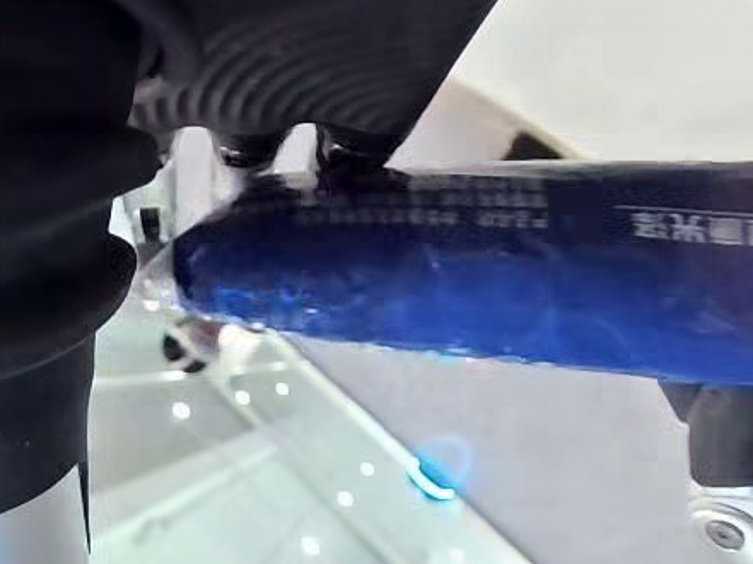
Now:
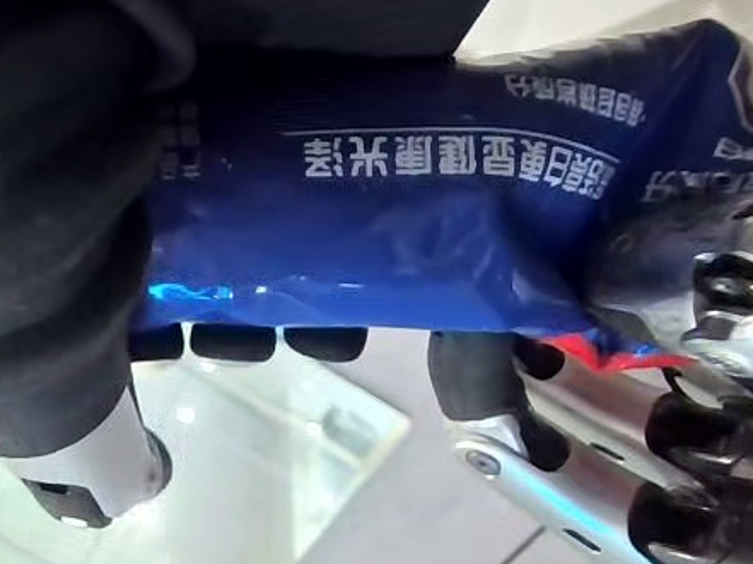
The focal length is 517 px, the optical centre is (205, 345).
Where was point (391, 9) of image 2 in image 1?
on the gripper
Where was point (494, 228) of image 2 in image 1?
out of view
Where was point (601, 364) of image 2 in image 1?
out of view
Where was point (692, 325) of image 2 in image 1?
out of view
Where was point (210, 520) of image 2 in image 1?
out of view
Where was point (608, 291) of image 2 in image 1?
out of view
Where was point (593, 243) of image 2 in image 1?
out of view
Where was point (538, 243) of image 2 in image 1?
out of view
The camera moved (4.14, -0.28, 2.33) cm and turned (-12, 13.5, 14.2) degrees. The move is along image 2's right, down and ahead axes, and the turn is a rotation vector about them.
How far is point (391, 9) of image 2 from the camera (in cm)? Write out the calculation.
Match in image 1: it moves with the camera, so can't triangulate
Depth ≈ 6.5 cm
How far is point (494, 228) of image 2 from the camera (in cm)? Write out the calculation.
Match in image 1: out of view, so can't triangulate
Depth ≈ 9.8 cm
